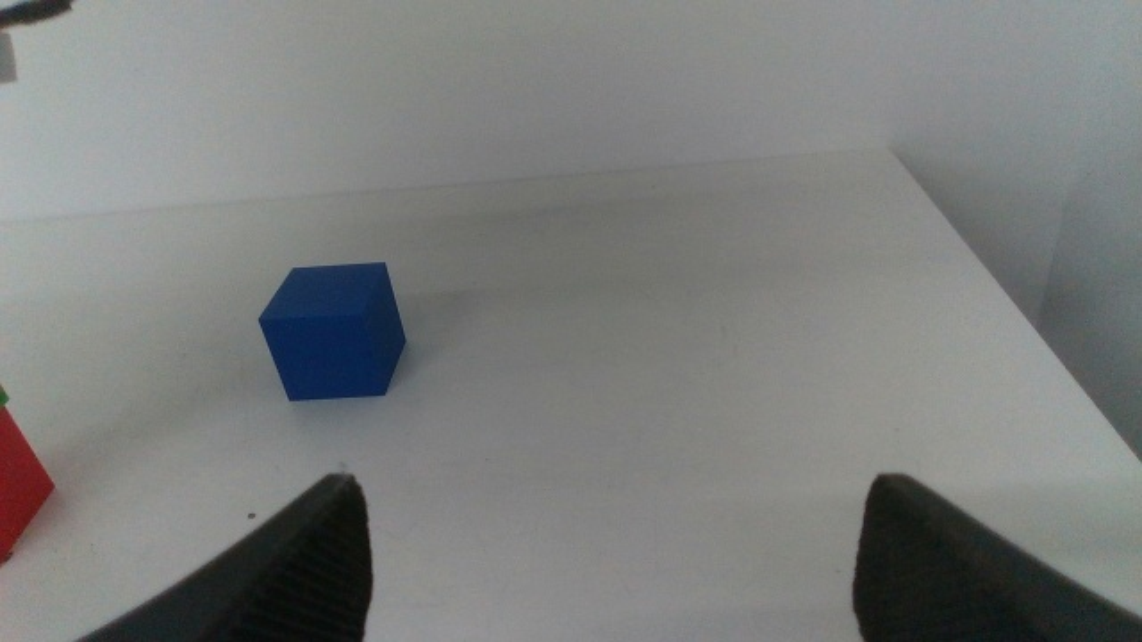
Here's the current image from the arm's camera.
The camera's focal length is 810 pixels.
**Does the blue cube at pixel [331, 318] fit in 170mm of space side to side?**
Yes.

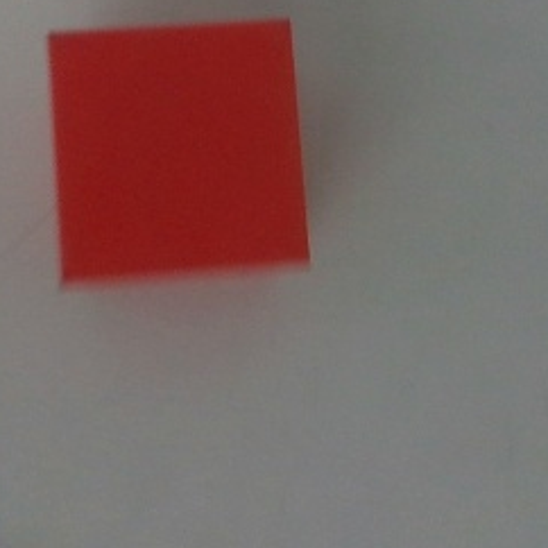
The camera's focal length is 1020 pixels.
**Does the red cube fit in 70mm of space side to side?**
Yes.

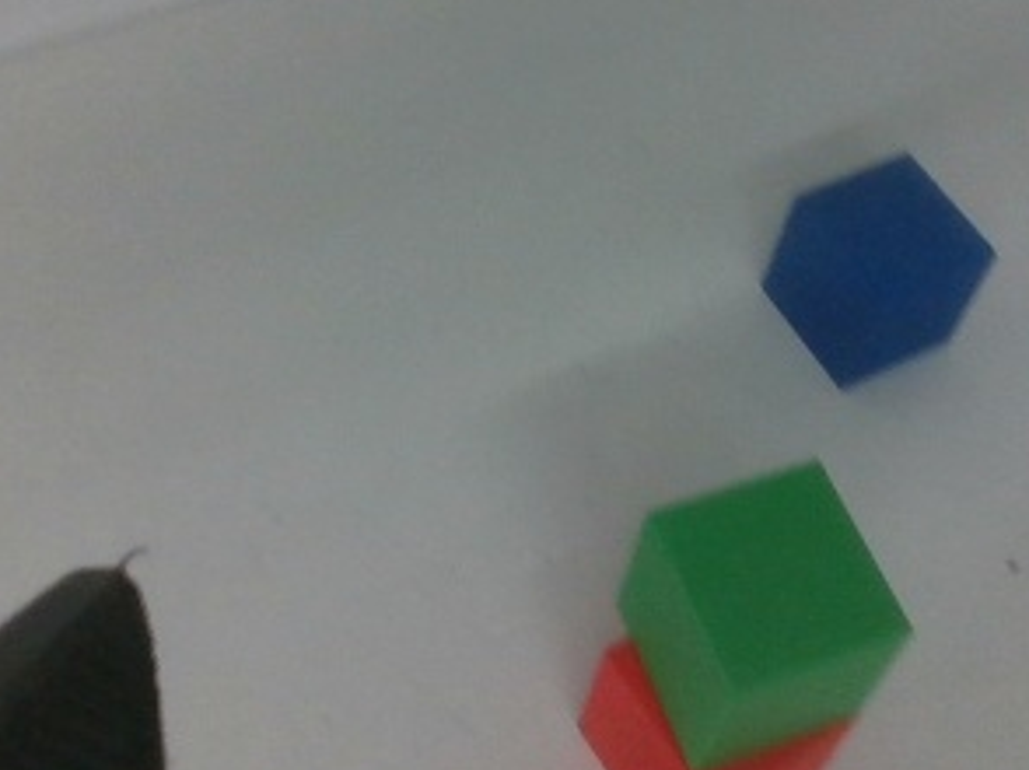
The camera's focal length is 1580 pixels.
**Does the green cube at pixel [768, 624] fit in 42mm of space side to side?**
No.

